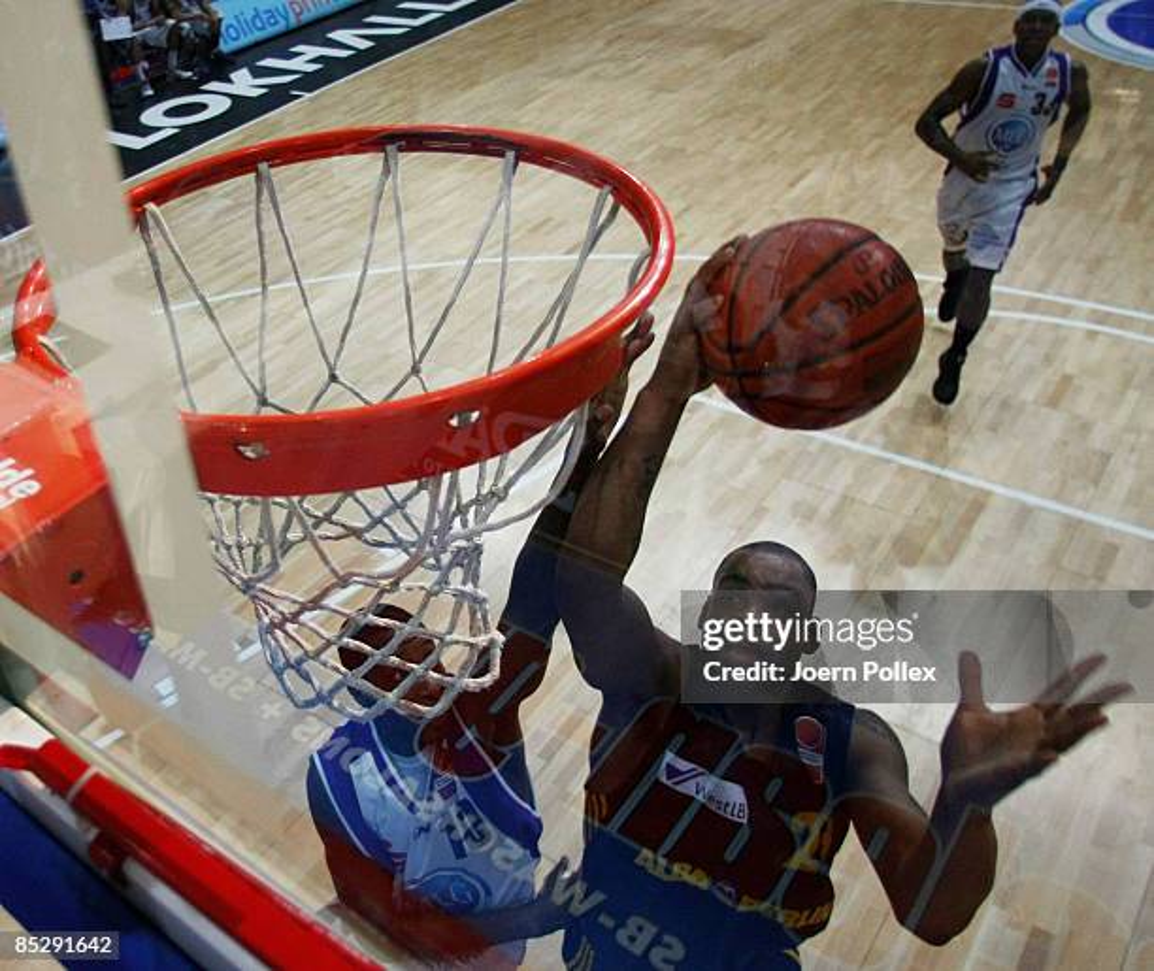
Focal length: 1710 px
Planning a pinch grasp on the basketball near 813,325: how wide is it? In m, please. Answer in JSON.
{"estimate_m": 0.25}
Looking at this photo, what's the depth of the basketball near 813,325? In m, please. Answer in JSON.
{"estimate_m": 2.00}
